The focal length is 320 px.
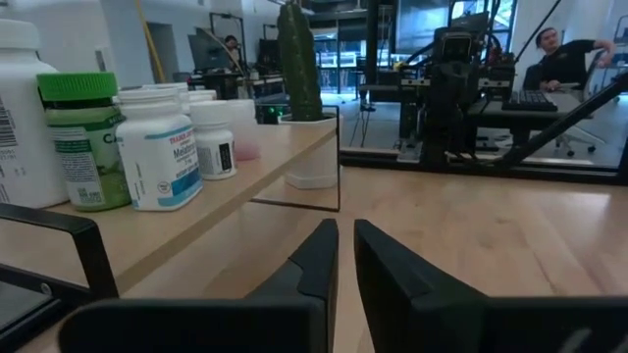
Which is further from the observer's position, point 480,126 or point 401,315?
point 480,126

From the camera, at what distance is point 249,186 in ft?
0.881

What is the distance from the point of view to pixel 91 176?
0.214 meters

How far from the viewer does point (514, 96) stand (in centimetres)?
117.9

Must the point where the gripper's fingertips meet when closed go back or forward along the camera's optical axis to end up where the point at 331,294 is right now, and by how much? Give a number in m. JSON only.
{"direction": "back", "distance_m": 0.038}

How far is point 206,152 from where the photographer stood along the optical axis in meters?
0.274

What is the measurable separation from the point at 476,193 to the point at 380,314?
1.945 ft

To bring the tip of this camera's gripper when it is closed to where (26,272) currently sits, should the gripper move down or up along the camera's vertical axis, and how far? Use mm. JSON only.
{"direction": "down", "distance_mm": 28}

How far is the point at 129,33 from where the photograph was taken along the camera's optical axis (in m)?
5.186

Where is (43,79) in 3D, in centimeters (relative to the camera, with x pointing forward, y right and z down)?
(19.4, -16.8, -6.2)

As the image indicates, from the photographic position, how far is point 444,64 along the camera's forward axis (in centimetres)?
54.4

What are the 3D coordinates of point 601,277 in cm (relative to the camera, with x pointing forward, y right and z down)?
(36.1, 32.8, 11.1)

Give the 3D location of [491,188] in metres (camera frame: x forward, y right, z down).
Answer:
(0.620, 0.342, 0.017)

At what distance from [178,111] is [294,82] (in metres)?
0.415

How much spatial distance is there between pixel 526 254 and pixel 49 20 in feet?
22.007

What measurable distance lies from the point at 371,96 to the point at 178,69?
479.0 cm

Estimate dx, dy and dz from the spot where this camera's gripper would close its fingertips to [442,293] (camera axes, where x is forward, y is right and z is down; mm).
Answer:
(-51, 13, 2)

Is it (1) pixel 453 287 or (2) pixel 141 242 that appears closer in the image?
(1) pixel 453 287

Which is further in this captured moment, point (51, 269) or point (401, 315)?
point (51, 269)

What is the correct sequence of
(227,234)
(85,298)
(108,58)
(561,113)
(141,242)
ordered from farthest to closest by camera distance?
(108,58) → (561,113) → (227,234) → (141,242) → (85,298)

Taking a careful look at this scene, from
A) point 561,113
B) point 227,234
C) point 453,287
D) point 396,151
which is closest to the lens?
point 453,287

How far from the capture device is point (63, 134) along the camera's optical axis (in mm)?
202

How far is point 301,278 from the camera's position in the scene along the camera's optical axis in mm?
66

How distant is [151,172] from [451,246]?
1.251ft

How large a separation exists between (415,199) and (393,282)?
542mm

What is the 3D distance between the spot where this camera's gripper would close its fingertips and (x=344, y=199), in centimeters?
48.6

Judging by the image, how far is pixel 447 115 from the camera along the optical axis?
668mm
